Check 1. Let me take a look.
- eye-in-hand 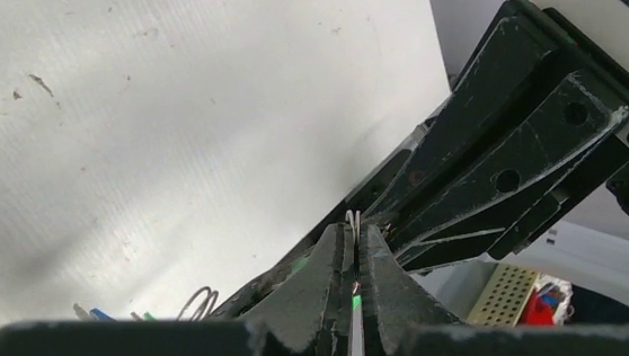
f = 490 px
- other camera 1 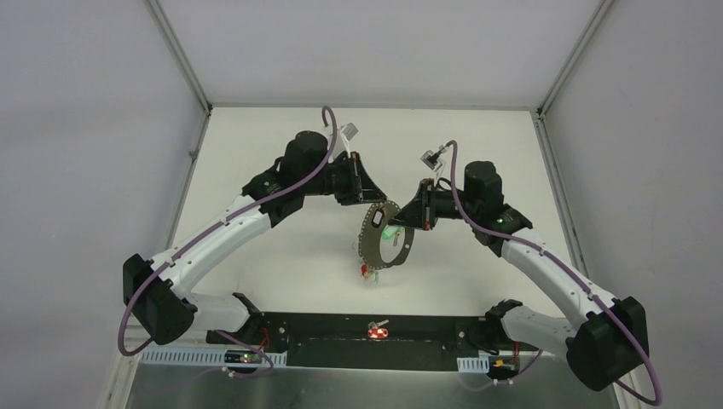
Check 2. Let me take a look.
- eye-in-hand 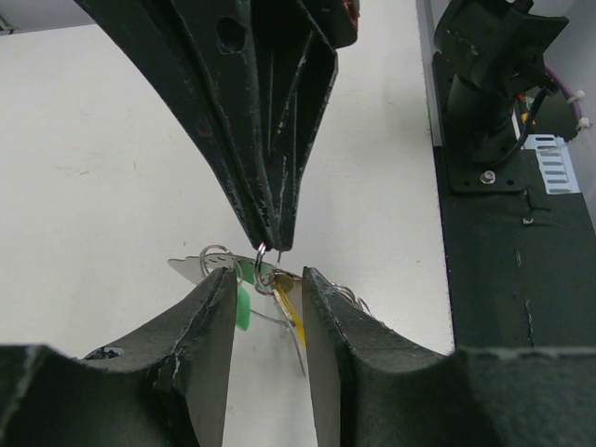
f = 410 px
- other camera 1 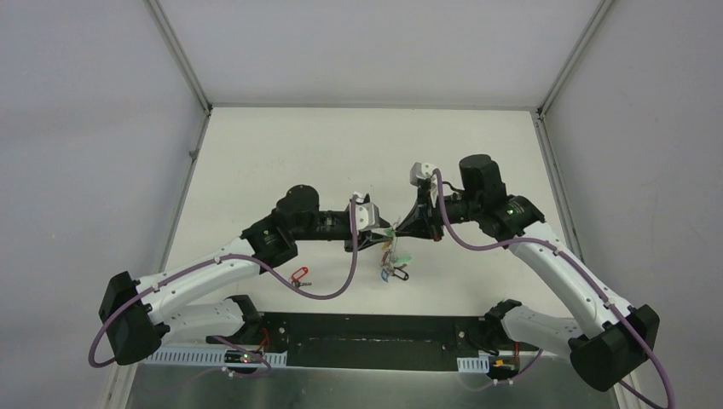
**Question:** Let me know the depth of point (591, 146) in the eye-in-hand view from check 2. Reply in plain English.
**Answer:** It's roughly 42 centimetres from the lens.

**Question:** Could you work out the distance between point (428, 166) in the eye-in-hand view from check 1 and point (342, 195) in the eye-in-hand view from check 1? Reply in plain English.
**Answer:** That's roughly 40 centimetres.

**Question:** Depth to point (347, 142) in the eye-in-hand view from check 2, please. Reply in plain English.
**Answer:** Roughly 45 centimetres from the viewpoint.

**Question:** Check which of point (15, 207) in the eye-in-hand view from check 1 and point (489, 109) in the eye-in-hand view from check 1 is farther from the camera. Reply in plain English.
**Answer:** Farther: point (15, 207) in the eye-in-hand view from check 1

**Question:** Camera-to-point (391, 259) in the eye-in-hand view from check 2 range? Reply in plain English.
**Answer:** Around 39 centimetres.

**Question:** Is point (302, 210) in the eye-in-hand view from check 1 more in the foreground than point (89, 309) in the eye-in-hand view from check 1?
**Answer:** Nope.

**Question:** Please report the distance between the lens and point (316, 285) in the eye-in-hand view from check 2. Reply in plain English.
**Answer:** Looks like 12 centimetres.

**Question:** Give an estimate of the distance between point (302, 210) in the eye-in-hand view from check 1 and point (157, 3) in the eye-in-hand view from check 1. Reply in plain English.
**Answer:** Around 24 centimetres.

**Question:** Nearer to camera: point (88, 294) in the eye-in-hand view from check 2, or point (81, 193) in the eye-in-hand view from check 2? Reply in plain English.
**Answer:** The nearer one is point (88, 294) in the eye-in-hand view from check 2.

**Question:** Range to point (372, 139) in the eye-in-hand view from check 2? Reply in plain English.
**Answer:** About 45 centimetres from the camera.

